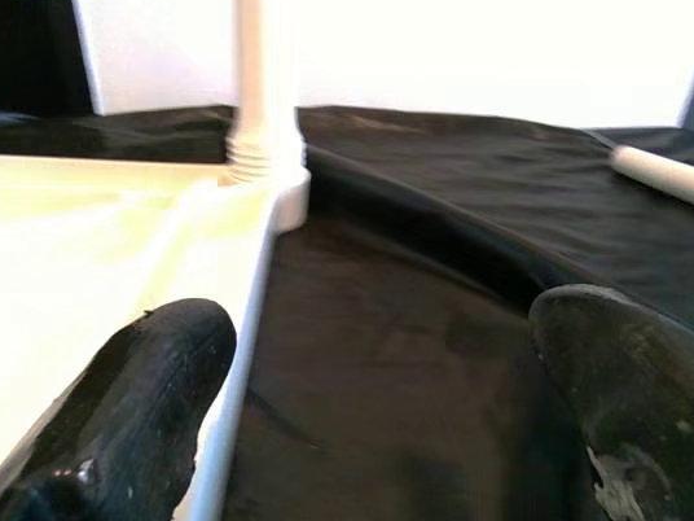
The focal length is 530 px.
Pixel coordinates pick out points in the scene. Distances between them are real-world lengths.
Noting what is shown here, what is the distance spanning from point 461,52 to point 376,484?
1.851 feet

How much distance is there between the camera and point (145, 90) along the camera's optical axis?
0.60 m

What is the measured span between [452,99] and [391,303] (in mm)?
442

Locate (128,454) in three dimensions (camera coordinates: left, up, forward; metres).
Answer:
(0.025, -0.023, 0.060)

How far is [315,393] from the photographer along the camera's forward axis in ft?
0.69

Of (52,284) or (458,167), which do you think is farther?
(458,167)

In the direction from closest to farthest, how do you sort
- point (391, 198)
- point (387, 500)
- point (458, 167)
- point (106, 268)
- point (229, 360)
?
point (229, 360) → point (387, 500) → point (106, 268) → point (391, 198) → point (458, 167)

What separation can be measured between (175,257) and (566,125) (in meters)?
0.58

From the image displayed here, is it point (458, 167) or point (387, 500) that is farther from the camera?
point (458, 167)

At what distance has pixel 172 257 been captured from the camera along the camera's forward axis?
246 millimetres

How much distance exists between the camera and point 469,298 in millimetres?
275

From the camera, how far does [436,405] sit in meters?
0.21

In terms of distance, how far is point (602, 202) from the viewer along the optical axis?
16.27 inches

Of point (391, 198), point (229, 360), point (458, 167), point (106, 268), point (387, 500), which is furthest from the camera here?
point (458, 167)

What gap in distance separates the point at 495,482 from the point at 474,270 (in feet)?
0.45

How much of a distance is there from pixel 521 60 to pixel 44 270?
581 mm

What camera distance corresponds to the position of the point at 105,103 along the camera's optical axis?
609 mm

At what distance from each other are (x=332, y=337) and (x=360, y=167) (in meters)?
0.16

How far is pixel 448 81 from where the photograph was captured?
0.63 m

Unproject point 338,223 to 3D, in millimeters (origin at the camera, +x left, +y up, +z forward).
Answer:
(6, 25, 350)

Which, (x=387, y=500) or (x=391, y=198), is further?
(x=391, y=198)

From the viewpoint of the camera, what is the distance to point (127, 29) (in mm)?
579

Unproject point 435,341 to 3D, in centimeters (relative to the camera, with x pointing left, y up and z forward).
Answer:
(-4.1, -3.8, 24.3)
